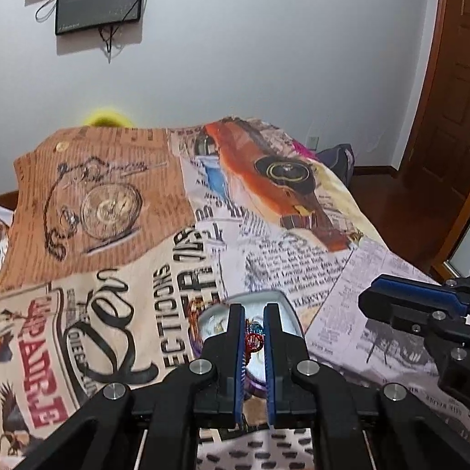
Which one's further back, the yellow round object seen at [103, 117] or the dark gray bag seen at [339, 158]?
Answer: The dark gray bag.
